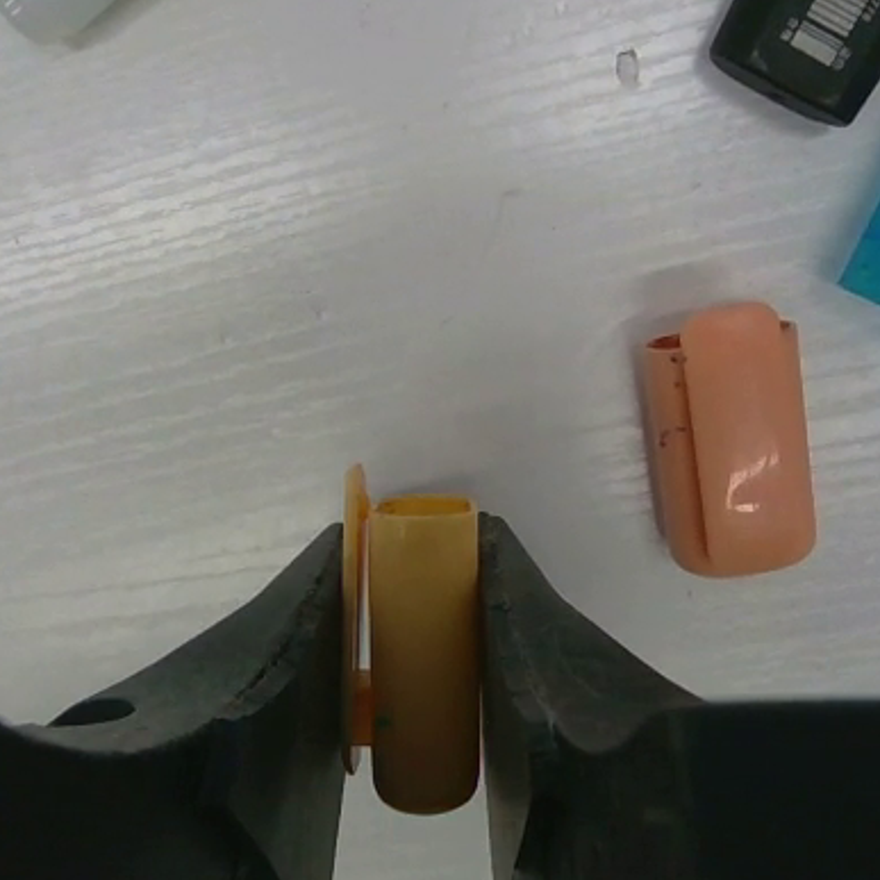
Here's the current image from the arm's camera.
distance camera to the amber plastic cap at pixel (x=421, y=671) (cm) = 12.2
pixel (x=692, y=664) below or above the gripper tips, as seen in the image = below
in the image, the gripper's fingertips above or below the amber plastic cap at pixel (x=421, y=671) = above
